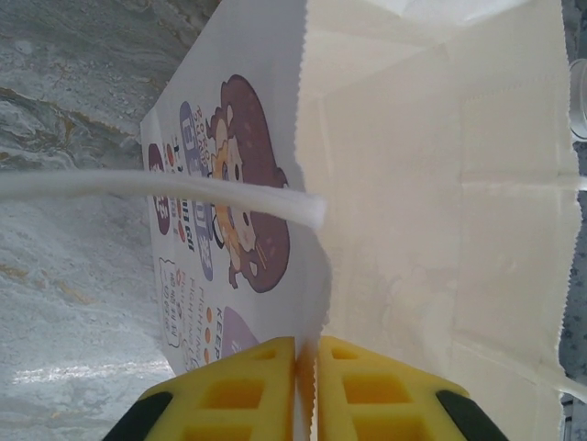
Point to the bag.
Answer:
(440, 211)

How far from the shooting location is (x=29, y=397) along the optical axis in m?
0.282

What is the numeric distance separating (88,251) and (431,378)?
30.3 centimetres

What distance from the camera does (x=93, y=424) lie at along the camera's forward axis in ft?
0.994

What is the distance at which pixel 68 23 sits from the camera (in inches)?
11.13

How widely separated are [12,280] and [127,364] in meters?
0.114

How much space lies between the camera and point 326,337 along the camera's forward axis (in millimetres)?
87

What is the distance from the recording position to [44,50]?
27.7 centimetres

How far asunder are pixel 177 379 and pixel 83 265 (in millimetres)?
274

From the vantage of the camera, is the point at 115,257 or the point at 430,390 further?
the point at 115,257

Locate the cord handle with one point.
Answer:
(165,188)

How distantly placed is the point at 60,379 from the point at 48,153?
0.183m

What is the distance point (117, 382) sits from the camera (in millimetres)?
310

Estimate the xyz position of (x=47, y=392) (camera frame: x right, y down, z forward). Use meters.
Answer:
(-0.203, 0.138, 0.287)

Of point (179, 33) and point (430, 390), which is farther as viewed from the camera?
point (179, 33)

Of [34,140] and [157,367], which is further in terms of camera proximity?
[157,367]

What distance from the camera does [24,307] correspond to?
278mm

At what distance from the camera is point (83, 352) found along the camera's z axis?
0.298 metres

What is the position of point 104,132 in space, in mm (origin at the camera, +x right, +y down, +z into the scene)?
(-162, -73, 298)
